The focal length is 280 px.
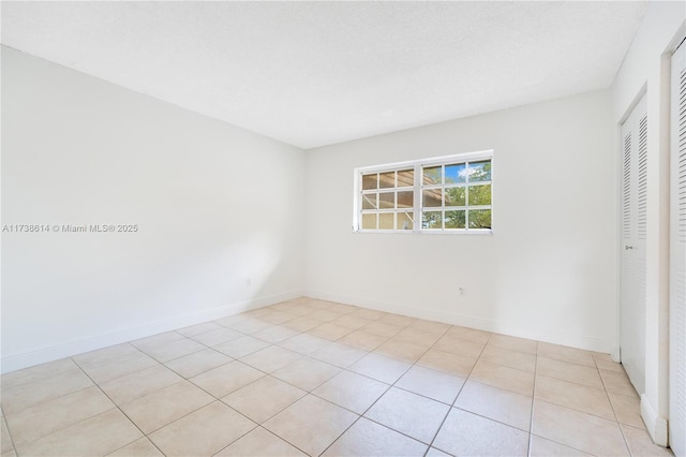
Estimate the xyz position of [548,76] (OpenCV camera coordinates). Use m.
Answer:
(1.89, -1.40, 2.63)

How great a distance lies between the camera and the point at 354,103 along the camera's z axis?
3250mm

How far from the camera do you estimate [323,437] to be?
5.42 feet

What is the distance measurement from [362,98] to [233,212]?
91.8 inches

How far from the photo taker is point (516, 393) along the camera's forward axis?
210cm

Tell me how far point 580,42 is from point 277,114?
300cm

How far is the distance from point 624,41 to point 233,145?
4.12 metres

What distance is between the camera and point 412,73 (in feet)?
8.54

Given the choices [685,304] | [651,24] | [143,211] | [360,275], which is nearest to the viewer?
[685,304]

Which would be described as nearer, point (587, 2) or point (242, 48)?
point (587, 2)

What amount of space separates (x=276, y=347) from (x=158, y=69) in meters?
2.88

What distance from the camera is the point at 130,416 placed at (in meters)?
1.82

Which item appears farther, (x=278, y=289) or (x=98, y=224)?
(x=278, y=289)

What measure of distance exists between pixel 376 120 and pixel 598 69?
219cm

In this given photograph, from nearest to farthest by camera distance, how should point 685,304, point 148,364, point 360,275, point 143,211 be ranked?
point 685,304 → point 148,364 → point 143,211 → point 360,275

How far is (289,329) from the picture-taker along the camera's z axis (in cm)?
342

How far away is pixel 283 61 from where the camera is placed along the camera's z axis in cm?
246

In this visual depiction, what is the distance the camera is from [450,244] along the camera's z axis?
368 cm

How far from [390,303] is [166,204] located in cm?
320

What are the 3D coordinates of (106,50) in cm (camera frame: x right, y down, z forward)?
(-196, -147, 236)

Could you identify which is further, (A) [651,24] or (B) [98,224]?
(B) [98,224]

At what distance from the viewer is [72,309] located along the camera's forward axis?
266cm

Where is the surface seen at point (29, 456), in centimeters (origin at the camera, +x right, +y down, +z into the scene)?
(-164, 119, 149)
